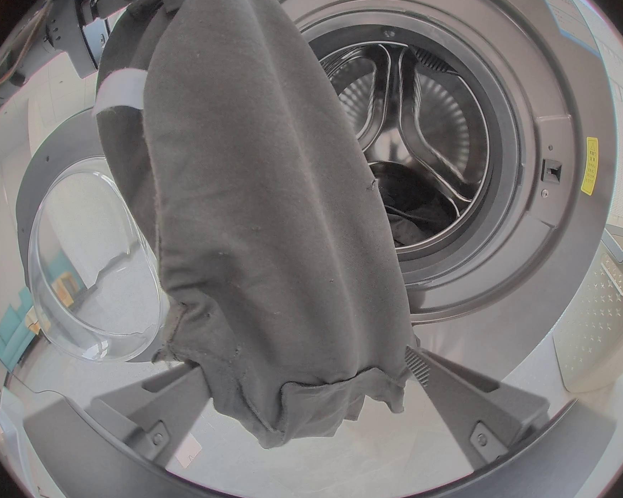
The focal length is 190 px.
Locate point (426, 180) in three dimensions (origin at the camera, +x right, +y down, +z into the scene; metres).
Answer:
(0.271, -0.164, 0.378)

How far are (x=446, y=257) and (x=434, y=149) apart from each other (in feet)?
0.998

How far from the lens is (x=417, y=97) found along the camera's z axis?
11.59 inches

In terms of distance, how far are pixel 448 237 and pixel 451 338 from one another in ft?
0.507

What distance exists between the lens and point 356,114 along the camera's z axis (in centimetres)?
37.4

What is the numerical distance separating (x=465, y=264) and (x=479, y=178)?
1.050 ft

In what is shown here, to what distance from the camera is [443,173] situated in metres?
0.357

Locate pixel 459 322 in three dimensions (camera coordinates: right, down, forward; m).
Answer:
(0.205, 0.101, 0.203)

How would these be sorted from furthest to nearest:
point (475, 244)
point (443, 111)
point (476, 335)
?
point (443, 111) > point (476, 335) > point (475, 244)

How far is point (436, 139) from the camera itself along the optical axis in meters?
0.326

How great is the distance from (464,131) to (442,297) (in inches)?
14.53

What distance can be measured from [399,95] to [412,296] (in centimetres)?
41.2

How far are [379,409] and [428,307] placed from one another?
0.299 metres

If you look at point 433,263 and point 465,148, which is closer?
point 433,263

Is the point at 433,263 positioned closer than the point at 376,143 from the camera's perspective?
Yes

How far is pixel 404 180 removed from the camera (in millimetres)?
396

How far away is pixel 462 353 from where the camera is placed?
0.224 m

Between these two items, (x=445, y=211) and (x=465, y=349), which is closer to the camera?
(x=465, y=349)

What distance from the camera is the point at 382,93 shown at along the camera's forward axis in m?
0.324

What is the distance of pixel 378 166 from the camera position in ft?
1.366

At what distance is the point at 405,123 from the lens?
13.14 inches

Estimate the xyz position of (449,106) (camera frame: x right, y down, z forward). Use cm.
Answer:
(29.1, -30.8, 27.4)

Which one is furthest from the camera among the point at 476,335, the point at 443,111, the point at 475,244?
the point at 443,111
